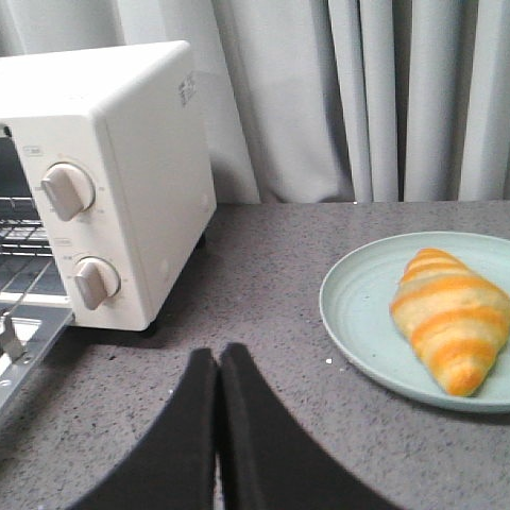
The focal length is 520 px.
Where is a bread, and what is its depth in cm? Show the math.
Pixel: (456, 318)
Endpoints: (419, 360), (478, 274)
Size in pixels = sqrt((478 - 419)^2 + (360 - 274)^2) = 104 px
Physical size ≈ 7.5 cm
Distance from the camera = focal length * physical size / size in pixels = 520 * 7.5 / 104 = 37.5 cm
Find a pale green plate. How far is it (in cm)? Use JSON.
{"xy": [359, 286], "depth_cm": 45.7}
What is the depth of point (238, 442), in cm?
7.6
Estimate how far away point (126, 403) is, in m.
0.39
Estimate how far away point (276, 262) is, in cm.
52.0
